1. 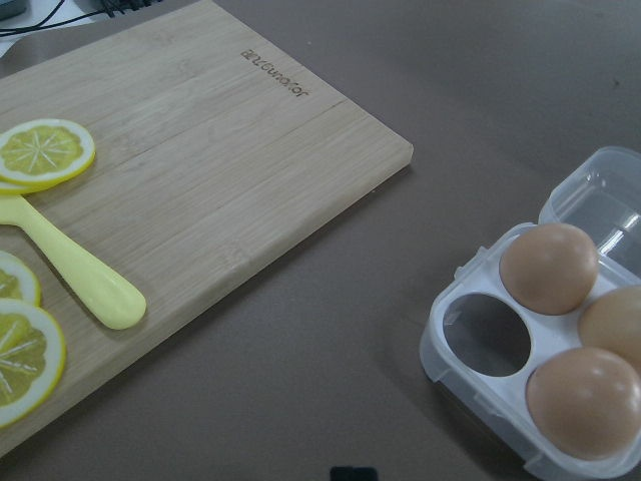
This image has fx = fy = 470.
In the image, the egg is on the right.
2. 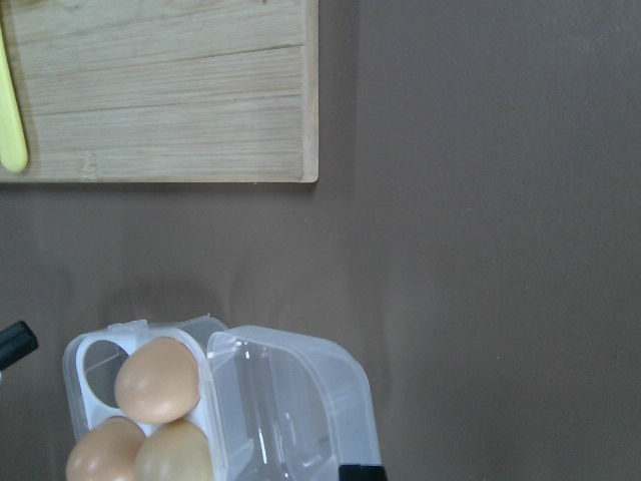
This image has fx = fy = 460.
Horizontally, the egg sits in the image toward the left.
